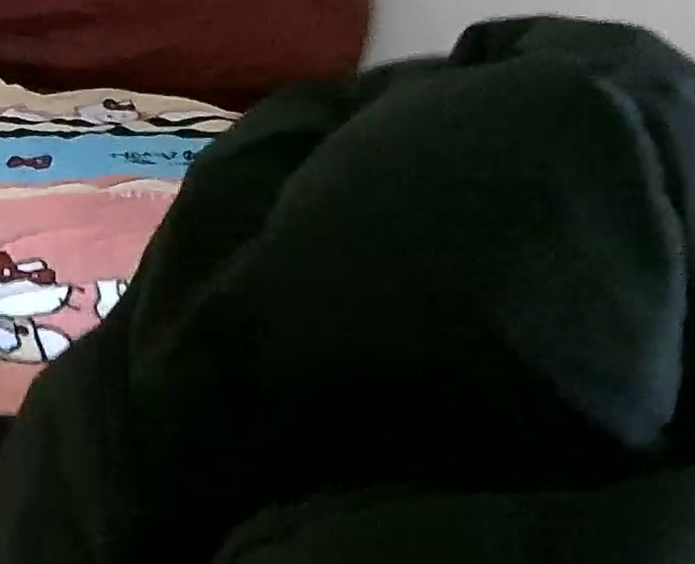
For the point at [79, 11] versus the point at [327, 71], closer to the camera is the point at [79, 11].
For the point at [52, 61] versus the point at [212, 100], closer to the camera is the point at [52, 61].
For the point at [41, 285] versus the point at [76, 180], closer to the camera is the point at [41, 285].
The estimated depth of the point at [491, 13] from the camera is 1.4 m.
